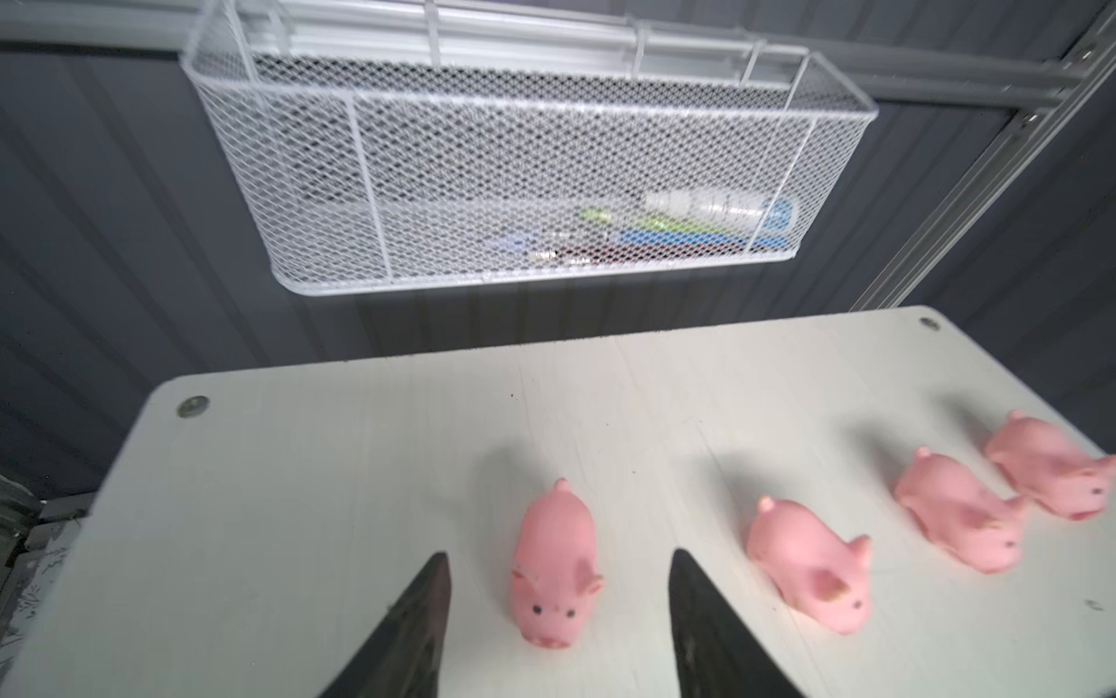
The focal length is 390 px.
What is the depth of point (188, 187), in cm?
29.3
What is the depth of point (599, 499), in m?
0.18
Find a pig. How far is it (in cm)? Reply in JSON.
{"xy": [815, 565], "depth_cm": 14.6}
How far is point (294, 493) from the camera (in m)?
0.17
